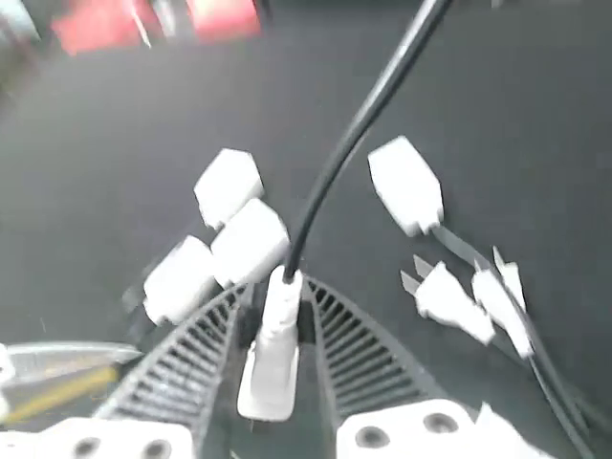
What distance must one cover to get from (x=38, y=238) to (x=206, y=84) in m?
0.219

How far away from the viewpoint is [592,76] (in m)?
0.292

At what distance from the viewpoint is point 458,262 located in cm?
25.2

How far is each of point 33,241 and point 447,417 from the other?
423 millimetres

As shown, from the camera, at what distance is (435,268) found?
0.808ft

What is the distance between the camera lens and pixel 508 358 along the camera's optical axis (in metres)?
0.217

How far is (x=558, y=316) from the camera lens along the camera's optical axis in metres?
0.220

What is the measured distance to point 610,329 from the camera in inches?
8.24

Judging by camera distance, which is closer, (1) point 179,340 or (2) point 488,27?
(1) point 179,340

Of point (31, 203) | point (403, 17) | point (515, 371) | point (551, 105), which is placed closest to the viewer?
point (515, 371)

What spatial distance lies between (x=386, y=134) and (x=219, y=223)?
14.3 cm

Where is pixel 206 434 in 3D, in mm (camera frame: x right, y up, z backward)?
(-17, -37, -77)

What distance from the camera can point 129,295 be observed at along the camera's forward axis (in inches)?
12.76

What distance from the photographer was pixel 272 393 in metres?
0.123

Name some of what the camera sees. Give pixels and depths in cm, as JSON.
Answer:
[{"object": "white plug", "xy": [270, 368], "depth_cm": 12.0}]

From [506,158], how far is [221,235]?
0.641 ft

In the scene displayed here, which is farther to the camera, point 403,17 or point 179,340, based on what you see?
point 403,17

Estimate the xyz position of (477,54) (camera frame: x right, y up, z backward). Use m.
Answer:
(0.137, 0.131, -0.339)
